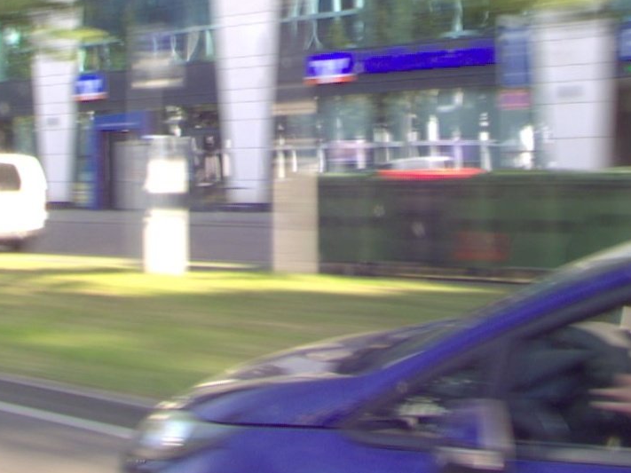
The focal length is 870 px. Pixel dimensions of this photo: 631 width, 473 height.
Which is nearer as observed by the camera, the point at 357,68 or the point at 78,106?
the point at 357,68

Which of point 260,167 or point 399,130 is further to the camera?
point 260,167

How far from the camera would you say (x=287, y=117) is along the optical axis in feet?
33.6

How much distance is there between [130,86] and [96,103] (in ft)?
4.94

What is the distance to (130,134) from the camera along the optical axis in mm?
27751

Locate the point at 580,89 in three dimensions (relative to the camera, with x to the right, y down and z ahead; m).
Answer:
(6.26, -3.37, 20.61)

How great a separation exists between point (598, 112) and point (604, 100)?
0.43 metres

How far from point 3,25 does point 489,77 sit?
45.3 ft

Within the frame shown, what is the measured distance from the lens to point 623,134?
2528 centimetres

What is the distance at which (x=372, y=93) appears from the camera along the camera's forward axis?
23.5 metres

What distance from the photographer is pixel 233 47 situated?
25389 mm

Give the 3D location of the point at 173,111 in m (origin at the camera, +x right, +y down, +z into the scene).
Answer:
(-4.41, -3.74, 26.74)

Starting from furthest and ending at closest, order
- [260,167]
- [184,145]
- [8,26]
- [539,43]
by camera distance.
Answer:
[184,145] → [260,167] → [539,43] → [8,26]

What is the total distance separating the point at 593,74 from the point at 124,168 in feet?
49.0

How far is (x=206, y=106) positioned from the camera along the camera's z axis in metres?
27.0

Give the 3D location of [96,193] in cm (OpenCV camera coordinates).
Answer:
(-716, -135, 2821)

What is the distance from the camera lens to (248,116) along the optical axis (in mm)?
25301

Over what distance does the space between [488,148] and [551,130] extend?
1679 millimetres

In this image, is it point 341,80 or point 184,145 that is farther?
point 184,145

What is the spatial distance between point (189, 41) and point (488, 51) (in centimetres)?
960

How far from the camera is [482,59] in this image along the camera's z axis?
71.4ft

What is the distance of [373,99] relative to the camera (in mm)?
23460

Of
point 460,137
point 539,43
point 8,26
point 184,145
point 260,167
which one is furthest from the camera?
point 184,145
